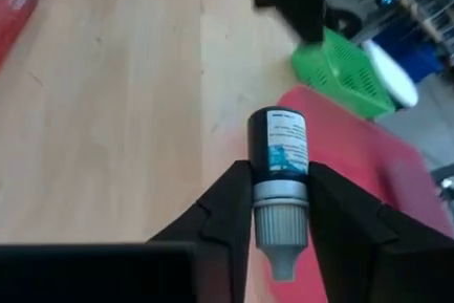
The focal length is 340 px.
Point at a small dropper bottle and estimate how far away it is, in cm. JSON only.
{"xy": [276, 177], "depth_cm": 9.4}
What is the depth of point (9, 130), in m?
0.195
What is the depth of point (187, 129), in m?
0.289
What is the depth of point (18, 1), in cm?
22.7
